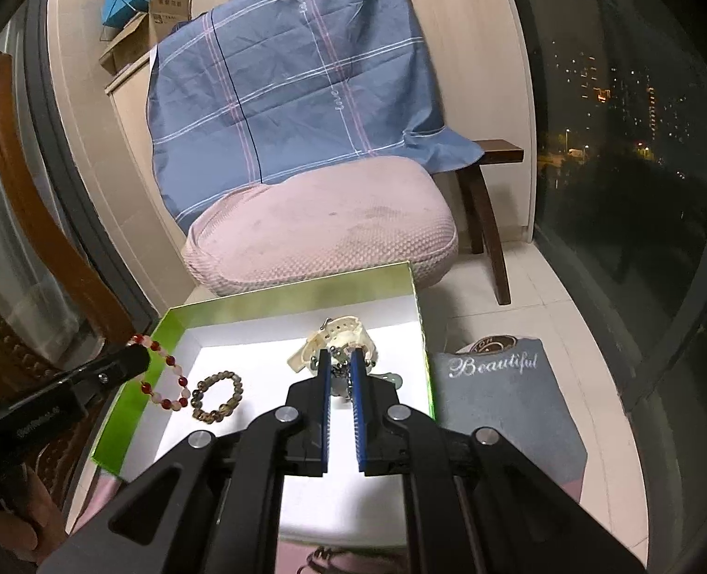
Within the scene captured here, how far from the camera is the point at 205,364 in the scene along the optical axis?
0.300m

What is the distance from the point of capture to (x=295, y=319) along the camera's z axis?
0.913ft

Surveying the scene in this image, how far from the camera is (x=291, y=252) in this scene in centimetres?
29.0

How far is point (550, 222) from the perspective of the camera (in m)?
0.852

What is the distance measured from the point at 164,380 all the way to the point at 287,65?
2.819ft

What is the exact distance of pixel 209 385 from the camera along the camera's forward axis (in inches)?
10.63

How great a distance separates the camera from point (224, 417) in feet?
0.774

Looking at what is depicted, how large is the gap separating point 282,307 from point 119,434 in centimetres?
21.4

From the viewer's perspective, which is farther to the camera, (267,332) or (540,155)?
(540,155)

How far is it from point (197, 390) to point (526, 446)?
0.308 meters

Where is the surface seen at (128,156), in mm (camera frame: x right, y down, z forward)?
(-970, -571, 854)

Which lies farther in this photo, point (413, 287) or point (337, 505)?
point (413, 287)

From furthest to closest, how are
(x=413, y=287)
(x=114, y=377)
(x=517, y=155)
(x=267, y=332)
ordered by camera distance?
(x=517, y=155) → (x=267, y=332) → (x=413, y=287) → (x=114, y=377)

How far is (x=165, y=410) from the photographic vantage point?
0.789 ft

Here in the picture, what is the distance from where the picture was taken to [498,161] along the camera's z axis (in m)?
0.616

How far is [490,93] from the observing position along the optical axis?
67.5cm

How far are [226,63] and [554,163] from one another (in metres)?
1.118

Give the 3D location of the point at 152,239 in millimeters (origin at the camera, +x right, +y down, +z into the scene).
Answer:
(-900, -215, 1043)

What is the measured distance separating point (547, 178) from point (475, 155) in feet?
1.458

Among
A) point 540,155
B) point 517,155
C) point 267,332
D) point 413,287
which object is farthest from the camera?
point 540,155

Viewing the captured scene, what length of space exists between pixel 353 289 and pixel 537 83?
970 millimetres

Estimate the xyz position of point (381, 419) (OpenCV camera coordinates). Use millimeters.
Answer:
(9, 40, 80)

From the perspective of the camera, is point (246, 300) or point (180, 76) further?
point (180, 76)
